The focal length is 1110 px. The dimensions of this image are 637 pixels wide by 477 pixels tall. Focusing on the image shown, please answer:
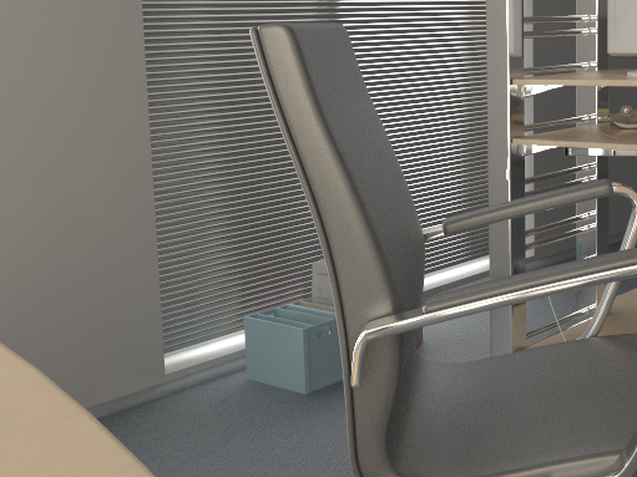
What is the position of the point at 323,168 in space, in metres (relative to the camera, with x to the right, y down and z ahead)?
(0.01, -0.08, 1.28)

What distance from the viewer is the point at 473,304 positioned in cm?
124

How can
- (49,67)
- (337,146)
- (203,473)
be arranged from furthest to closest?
(49,67) → (203,473) → (337,146)

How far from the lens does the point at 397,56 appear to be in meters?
4.01

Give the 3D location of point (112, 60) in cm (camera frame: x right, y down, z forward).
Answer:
(-56, -49, 302)

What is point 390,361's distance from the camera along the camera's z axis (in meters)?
1.31

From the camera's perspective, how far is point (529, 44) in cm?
453

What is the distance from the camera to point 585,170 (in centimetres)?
330

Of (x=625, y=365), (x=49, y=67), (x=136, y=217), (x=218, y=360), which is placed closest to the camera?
(x=625, y=365)

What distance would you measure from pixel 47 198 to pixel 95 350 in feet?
1.49

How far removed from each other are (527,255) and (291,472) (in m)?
2.31

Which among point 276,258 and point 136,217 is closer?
point 136,217

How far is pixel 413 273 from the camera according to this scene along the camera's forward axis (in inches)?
59.4

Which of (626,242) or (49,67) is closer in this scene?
(626,242)

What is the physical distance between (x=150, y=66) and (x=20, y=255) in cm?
69

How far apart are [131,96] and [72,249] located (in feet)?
1.49

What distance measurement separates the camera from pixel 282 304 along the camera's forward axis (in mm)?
3693

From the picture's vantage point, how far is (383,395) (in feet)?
4.33

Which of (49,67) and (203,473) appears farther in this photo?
(49,67)

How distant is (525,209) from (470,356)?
1804 mm

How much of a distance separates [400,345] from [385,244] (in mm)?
124

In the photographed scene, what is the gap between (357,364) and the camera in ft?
4.18

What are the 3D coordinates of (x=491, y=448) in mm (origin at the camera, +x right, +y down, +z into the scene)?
(220, 266, 1401)
